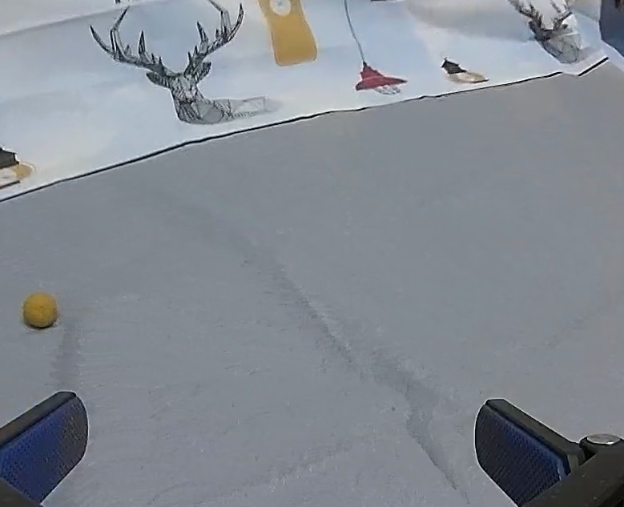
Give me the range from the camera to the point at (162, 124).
0.652 metres
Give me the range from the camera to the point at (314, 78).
0.749 metres
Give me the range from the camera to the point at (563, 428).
0.326 metres
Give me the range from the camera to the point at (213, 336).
0.391 metres
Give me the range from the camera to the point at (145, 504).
0.283 metres
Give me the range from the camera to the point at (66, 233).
0.495 metres
